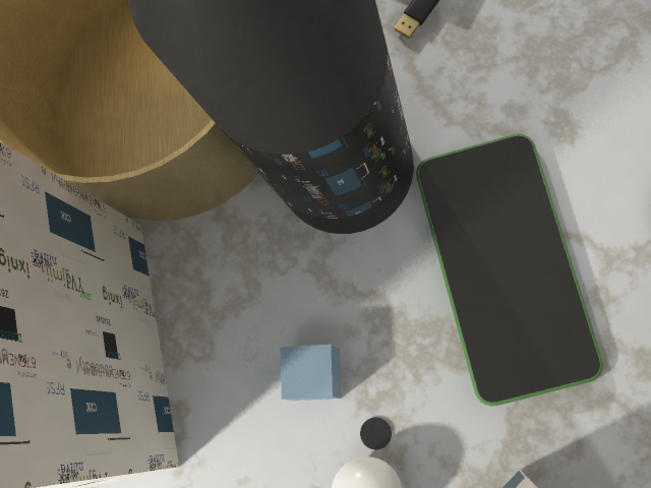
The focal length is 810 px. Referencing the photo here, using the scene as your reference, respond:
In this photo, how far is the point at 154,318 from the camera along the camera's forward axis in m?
0.516

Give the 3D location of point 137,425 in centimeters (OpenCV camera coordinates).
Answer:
(-10.3, 10.0, 45.1)

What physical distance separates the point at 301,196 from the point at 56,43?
23.1 centimetres

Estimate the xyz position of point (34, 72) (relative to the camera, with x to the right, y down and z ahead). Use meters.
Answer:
(-0.188, -0.111, 0.535)

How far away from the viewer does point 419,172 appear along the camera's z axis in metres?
0.500

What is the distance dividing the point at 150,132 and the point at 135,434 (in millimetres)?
203

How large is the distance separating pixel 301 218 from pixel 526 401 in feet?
0.569

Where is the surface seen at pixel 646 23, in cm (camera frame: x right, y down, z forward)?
(20.2, -13.9, 50.2)

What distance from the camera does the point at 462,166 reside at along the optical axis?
496mm

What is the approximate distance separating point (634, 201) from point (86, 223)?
0.318 meters

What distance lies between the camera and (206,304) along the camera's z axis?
51.6 cm

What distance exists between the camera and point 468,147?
19.62 inches

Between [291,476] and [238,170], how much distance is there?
0.187m

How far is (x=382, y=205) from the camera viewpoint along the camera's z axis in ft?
1.571

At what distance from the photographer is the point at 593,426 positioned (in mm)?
457

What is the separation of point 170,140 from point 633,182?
0.970ft

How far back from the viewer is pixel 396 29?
0.527 meters

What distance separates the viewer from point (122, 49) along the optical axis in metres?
0.562
